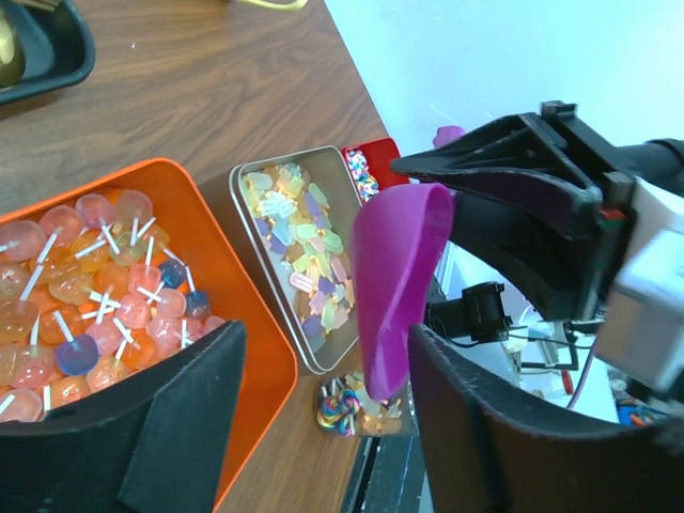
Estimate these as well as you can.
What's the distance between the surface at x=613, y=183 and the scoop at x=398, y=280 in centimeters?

9.4

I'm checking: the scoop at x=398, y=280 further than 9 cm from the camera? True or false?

true

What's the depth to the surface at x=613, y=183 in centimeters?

16.4

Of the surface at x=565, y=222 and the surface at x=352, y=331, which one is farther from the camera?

surface at x=352, y=331

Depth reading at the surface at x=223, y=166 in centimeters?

38.3

